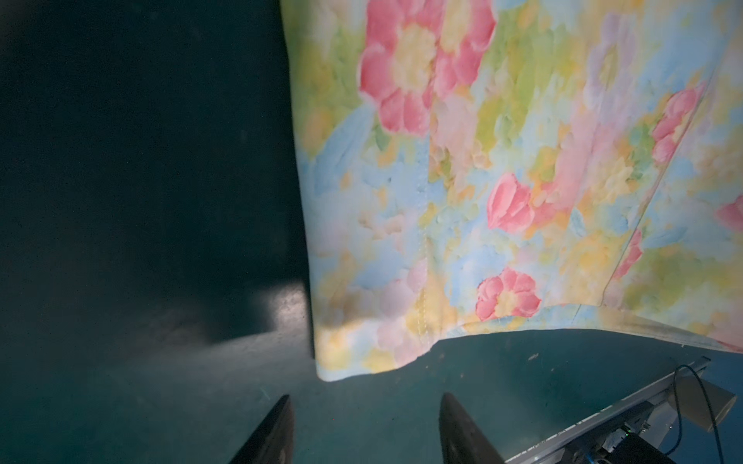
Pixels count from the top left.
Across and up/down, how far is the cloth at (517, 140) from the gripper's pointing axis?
7.0 cm to the right / 7.2 cm up
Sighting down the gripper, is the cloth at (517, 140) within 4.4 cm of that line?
No
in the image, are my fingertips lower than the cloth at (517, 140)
Yes
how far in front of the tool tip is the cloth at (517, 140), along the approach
Approximately 6.7 cm
